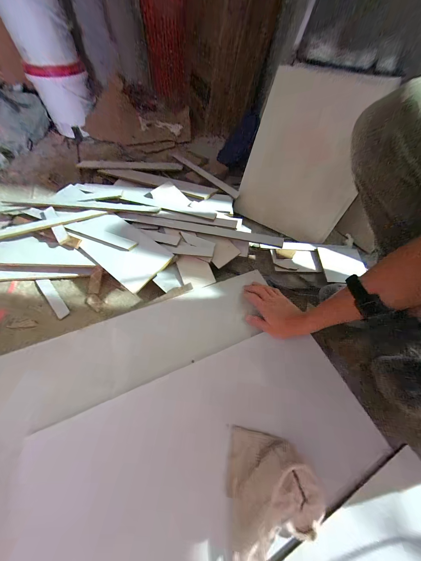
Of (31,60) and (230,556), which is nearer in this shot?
(230,556)

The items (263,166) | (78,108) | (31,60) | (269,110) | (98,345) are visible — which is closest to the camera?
(98,345)

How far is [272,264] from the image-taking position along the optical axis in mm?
613

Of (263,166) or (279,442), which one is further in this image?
(263,166)

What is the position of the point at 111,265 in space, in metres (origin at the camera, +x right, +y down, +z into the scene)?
(-0.272, -0.040, 0.531)

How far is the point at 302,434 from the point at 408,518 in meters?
0.165

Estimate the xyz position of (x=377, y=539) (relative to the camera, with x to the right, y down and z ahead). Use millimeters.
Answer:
(245, 381, 283)

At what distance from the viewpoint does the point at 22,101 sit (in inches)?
39.76

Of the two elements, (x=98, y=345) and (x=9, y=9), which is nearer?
(x=98, y=345)

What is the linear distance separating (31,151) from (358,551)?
181.7cm

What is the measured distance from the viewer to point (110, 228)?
0.614 m

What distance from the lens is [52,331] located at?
1.748 ft

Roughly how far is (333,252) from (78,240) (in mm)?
810

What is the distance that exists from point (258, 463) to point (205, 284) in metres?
0.377

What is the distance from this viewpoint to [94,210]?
634mm

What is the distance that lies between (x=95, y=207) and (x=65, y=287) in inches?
10.88

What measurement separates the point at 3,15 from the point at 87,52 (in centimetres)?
34.7

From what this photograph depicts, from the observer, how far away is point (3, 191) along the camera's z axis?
87.7 cm

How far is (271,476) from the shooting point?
28.8 cm

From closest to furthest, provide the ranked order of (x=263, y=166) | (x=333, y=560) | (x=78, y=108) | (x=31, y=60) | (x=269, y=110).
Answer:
(x=333, y=560) < (x=269, y=110) < (x=263, y=166) < (x=31, y=60) < (x=78, y=108)

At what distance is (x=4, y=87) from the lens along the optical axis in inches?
41.33

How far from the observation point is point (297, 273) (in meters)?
0.604

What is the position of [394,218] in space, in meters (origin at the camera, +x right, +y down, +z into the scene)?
(0.365, -0.123, 0.382)
